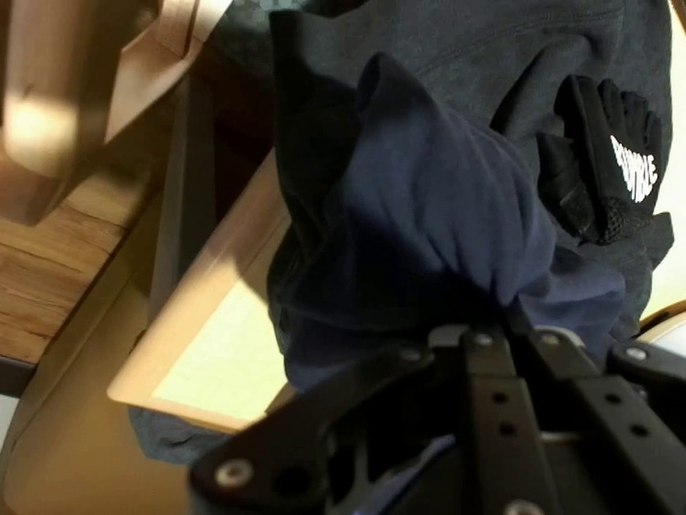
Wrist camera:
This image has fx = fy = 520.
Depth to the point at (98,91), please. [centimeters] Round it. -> 24 cm
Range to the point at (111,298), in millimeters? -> 951 mm
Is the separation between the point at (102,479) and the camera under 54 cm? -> no
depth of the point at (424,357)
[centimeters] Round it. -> 12 cm
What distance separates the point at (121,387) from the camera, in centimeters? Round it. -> 43 cm
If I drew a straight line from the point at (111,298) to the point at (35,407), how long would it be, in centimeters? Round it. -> 31 cm
